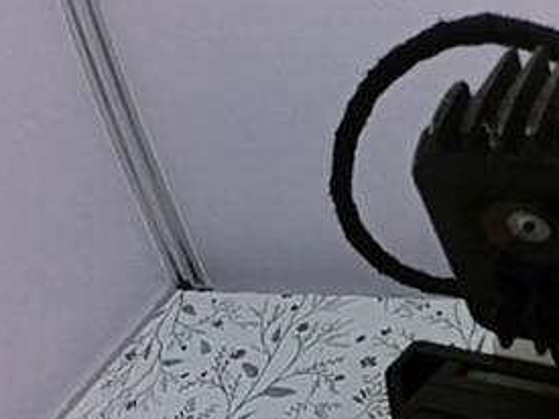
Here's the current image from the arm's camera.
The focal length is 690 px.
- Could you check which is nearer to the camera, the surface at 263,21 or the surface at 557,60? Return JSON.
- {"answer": "surface at 557,60"}
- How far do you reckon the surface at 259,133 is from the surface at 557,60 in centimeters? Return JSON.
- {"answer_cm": 69.1}
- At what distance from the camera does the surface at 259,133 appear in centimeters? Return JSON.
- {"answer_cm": 78.8}
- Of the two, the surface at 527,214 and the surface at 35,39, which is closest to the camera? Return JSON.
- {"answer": "surface at 527,214"}
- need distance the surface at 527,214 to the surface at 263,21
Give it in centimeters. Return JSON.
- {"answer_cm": 64.4}
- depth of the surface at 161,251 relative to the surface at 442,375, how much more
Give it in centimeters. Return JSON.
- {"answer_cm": 76.7}
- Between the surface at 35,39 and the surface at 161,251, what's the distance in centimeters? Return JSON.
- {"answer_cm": 32.6}
